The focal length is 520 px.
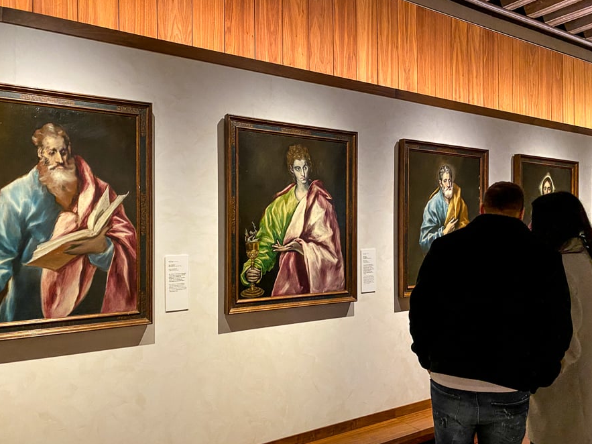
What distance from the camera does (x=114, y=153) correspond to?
2.72 meters

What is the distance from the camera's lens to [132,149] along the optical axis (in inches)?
109

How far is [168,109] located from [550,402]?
2.45m

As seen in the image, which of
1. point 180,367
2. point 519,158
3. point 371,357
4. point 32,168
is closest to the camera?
point 32,168

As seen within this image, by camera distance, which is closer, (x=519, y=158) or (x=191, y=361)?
(x=191, y=361)

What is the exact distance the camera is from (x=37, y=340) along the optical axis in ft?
8.26

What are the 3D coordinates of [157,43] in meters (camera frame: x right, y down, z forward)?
(-0.75, -0.96, 2.83)

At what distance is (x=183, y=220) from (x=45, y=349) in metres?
0.95

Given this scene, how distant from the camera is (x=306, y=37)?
353 centimetres

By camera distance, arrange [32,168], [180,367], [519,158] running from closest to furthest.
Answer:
[32,168]
[180,367]
[519,158]

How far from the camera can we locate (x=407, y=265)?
3.97m

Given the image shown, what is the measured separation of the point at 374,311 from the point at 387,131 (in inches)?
52.2

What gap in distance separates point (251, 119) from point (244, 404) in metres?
1.72

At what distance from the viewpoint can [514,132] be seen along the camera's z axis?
191 inches

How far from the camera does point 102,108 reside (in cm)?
267

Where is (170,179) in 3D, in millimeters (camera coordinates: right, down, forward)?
(-697, -237, 2908)

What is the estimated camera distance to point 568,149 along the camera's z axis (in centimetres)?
543

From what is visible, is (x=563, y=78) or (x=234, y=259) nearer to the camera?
(x=234, y=259)

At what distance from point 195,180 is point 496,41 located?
3.26 m

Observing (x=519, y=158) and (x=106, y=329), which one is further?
(x=519, y=158)

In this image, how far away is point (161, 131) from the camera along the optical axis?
288 centimetres

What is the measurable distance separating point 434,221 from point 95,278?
2610 millimetres

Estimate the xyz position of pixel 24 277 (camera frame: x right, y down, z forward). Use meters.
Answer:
(-1.27, 0.26, 2.45)
